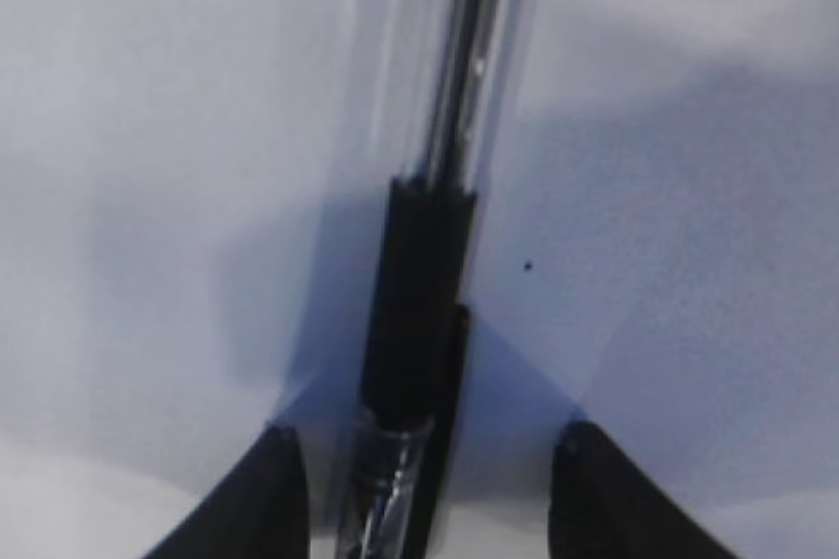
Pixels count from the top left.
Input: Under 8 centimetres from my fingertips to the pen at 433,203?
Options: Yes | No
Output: Yes
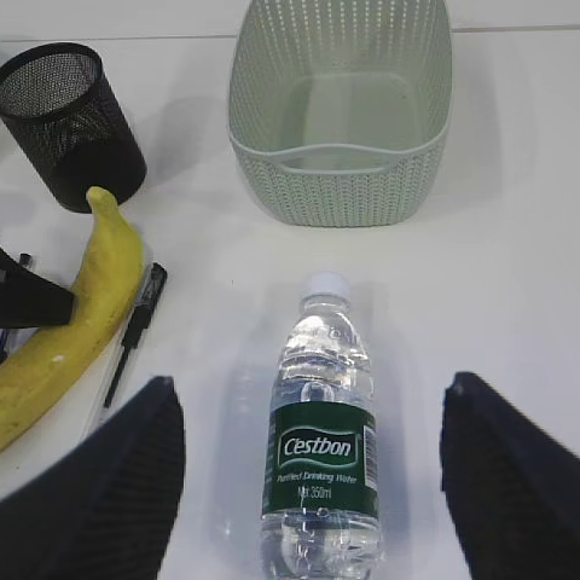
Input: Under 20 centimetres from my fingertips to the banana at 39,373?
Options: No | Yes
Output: No
